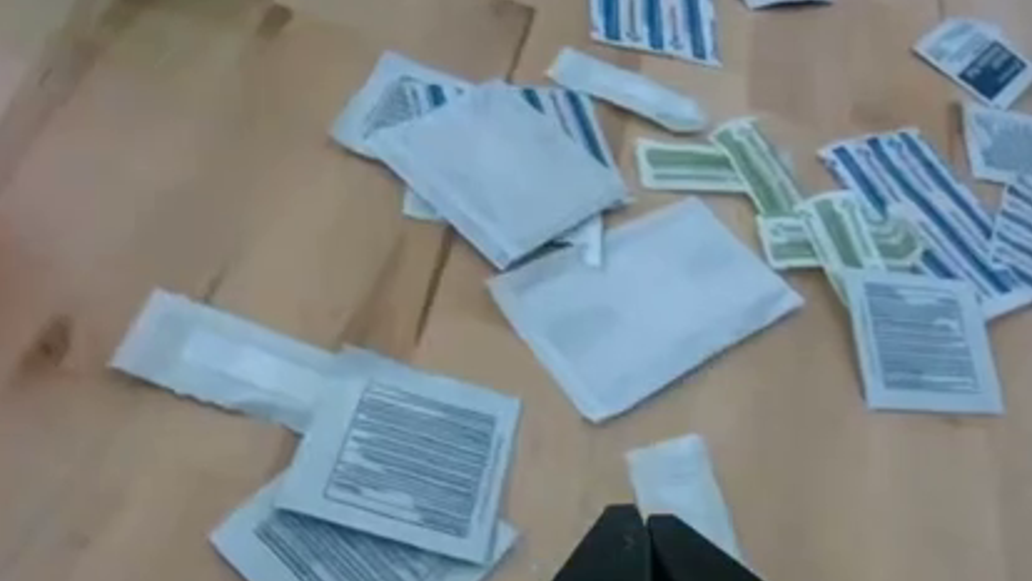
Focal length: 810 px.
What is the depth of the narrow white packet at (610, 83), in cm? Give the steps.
Real size ≈ 6.2 cm
Edges: (553, 60), (708, 124)
Size in the image = √((708 - 553)² + (124 - 60)²) = 168 px
Distance = focal length · real size / size in the image = 810 · 6.2 / 168 = 29.9 cm
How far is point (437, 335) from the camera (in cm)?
22.2
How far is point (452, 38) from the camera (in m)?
0.291
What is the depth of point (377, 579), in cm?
18.2
